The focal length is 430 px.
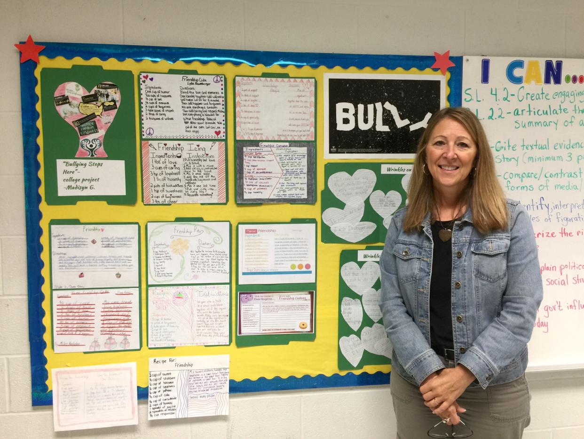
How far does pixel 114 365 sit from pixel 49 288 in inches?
14.2

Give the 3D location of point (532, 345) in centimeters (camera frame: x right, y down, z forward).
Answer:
(97, 51, 173)

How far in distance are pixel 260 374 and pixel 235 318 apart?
0.80 ft

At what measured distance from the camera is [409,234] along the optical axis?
1380 millimetres

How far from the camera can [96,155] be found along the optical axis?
153 cm

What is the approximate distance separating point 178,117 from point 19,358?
1.04 metres

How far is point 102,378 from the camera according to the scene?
1.58m

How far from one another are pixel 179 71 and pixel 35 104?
0.51 metres

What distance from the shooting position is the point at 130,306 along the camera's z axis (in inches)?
62.0

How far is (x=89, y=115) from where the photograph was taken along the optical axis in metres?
1.51

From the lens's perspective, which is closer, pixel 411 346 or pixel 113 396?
pixel 411 346

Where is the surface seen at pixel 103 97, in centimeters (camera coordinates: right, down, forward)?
(-67, -43, 152)

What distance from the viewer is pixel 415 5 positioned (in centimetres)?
163

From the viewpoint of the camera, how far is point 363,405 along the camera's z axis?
5.63 feet

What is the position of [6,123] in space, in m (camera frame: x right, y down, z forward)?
(-1.00, -0.34, 1.50)

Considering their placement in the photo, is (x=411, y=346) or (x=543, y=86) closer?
(x=411, y=346)

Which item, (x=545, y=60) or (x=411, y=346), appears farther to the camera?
(x=545, y=60)

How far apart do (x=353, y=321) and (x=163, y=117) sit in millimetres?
1050

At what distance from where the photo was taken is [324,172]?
64.0 inches

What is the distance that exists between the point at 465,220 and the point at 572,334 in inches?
35.2

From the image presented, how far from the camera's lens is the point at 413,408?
1.40 metres
